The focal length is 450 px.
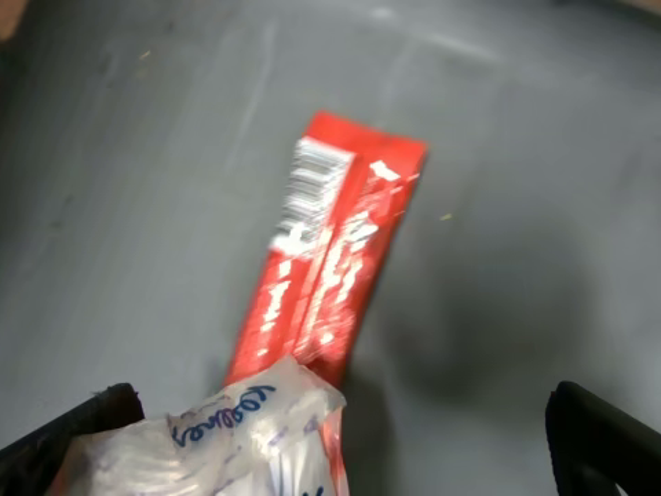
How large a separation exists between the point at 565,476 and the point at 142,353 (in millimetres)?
114

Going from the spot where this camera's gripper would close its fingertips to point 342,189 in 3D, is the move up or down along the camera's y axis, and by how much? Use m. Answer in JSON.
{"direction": "up", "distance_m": 0.051}

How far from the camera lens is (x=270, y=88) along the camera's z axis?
0.132 meters

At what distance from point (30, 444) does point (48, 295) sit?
79 mm

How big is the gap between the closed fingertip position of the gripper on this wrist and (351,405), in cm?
3.4

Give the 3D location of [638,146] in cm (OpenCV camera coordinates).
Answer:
(8.6, -2.8, 12.1)

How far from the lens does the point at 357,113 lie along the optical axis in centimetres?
12.9

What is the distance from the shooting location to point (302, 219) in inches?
5.05

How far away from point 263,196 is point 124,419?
0.068 meters

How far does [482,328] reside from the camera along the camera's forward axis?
0.126 metres

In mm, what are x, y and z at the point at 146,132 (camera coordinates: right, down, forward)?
(-55, -34, 135)

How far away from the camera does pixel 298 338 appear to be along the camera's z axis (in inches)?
4.98

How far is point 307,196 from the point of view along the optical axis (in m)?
0.129

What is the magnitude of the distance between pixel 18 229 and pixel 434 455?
13.8cm

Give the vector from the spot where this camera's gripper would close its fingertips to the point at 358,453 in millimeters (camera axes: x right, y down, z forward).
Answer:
(6, 25, 32)

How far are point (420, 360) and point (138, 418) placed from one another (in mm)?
74

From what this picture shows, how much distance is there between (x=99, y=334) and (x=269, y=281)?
0.179 feet

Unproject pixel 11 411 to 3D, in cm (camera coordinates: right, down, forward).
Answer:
(-9.6, 4.9, 13.6)

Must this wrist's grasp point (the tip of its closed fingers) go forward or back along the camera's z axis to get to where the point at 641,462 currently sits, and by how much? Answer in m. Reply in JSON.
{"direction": "back", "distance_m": 0.031}

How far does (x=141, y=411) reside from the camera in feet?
0.324

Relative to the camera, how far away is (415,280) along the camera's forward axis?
12.7 centimetres

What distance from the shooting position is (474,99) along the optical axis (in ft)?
0.413
